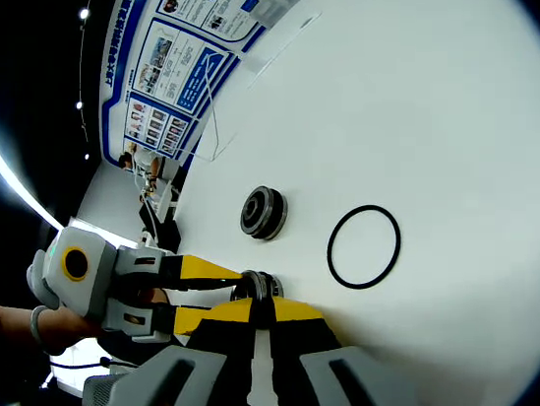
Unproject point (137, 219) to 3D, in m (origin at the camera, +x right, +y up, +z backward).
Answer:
(-2.887, -0.365, -3.877)

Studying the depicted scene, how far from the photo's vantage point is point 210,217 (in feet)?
1.07

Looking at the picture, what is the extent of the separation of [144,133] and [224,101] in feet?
9.97

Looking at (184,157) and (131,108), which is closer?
(131,108)

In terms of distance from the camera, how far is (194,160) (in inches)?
30.69

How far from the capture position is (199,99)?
7.807 ft

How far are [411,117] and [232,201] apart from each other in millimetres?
223

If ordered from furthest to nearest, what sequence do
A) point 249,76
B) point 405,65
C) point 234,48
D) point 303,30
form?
point 234,48 → point 249,76 → point 303,30 → point 405,65

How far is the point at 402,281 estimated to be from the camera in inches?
2.89

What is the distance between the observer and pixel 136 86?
6.847 feet

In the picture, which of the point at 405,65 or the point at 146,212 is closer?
the point at 405,65

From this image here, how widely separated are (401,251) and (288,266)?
79 mm

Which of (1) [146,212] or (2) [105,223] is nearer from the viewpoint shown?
(1) [146,212]

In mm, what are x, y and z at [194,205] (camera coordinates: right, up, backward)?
(-175, -6, -460)

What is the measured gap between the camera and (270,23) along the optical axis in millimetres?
734

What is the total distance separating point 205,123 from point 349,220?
3.07m

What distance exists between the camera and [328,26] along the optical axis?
23.6cm

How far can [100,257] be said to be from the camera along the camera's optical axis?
0.12 m

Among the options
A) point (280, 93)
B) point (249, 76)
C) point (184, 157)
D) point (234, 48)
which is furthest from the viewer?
point (184, 157)

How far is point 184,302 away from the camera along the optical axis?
29.5cm

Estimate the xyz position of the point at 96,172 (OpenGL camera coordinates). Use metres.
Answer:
(-3.963, 0.677, -3.530)

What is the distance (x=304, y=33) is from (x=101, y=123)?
4.04 meters

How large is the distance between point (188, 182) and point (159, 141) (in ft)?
10.10
